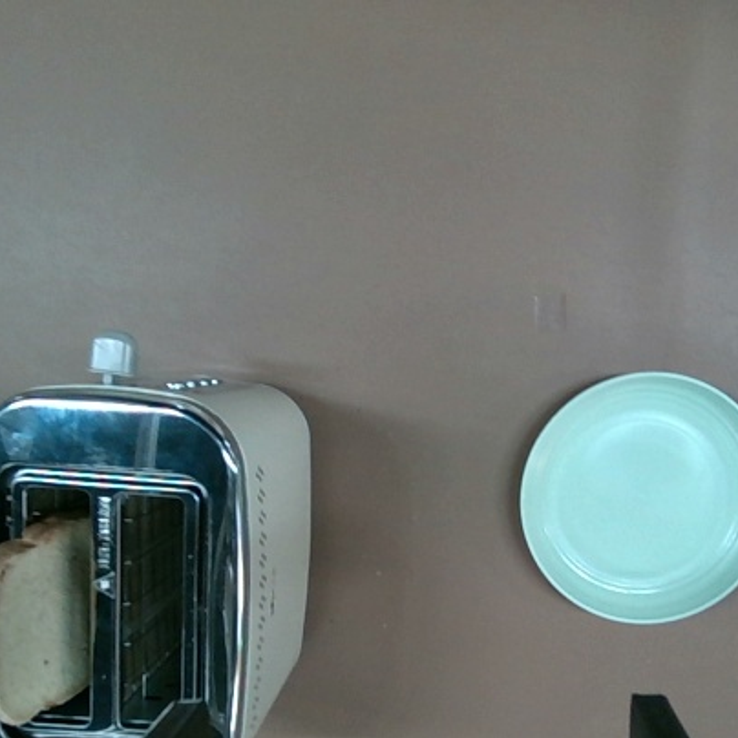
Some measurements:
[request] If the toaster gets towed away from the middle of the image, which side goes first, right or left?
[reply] Left.
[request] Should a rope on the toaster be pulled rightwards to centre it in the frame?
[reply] Yes.
